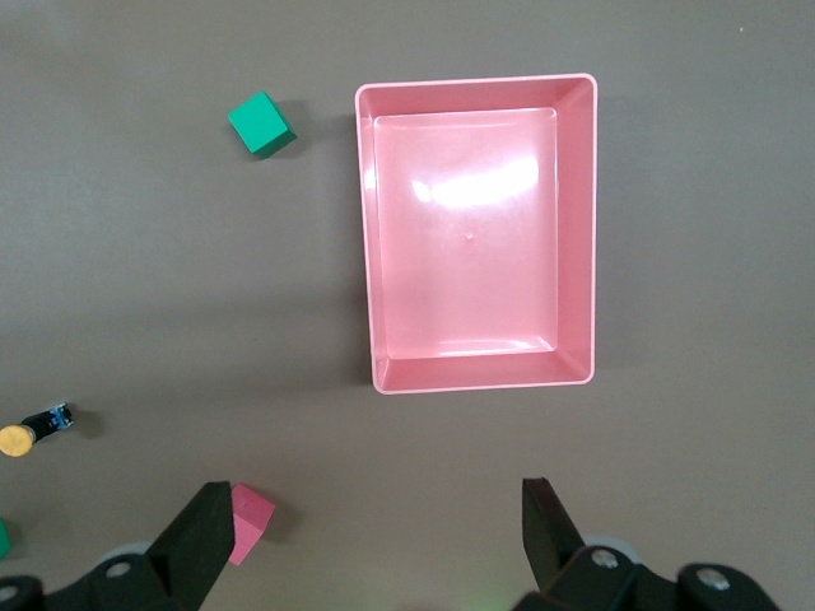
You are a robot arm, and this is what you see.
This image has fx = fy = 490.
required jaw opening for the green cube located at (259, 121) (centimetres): 5.2
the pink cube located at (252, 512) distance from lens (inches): 24.8
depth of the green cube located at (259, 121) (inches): 21.2
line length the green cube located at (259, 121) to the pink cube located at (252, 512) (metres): 0.478
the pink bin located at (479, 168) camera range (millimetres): 593
